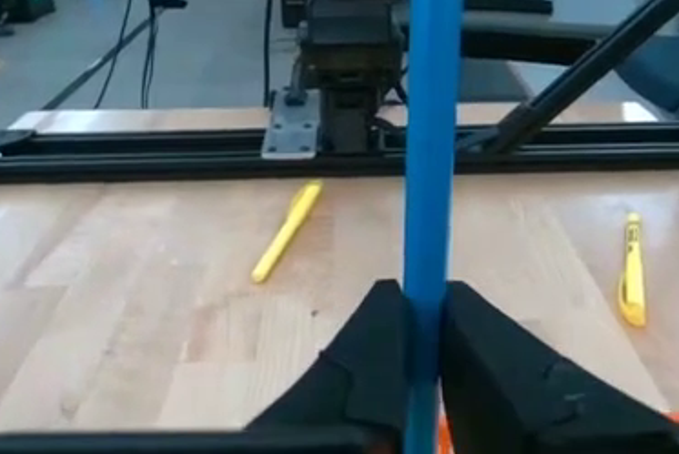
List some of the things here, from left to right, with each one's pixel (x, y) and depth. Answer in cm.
yellow marker: [303, 203], 50.1 cm
yellow marker: [632, 303], 39.7 cm

